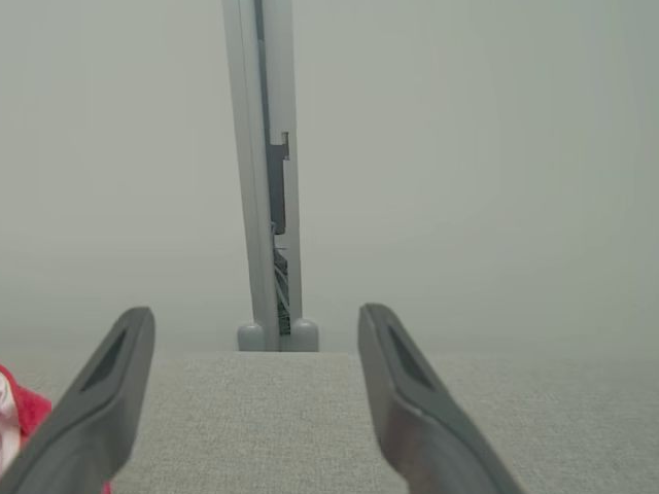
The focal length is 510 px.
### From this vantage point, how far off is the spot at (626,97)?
63.5 cm

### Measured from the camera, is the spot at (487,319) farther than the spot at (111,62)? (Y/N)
Y

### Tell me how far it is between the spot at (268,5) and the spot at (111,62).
20.2 cm

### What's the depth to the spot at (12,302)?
69.1 cm

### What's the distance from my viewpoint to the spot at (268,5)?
60.0 cm

